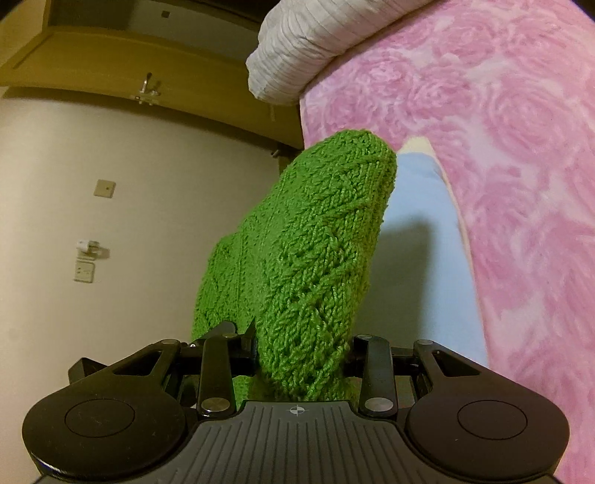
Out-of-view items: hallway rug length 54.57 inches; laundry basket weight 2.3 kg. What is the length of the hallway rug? The hallway rug is 54.57 inches long.
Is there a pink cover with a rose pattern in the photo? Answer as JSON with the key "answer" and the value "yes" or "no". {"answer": "yes"}
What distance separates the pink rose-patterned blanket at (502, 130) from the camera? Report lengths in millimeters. 245 mm from the camera.
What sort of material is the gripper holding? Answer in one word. Fabric
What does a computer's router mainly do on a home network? Directs data between devices and the internet
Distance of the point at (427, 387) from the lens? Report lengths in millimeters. Approximately 65 mm.
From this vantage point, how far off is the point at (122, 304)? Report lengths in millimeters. That's 905 mm.
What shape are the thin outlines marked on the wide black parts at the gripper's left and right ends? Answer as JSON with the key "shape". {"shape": "oval"}
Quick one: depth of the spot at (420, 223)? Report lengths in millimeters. Somewhere near 255 mm.
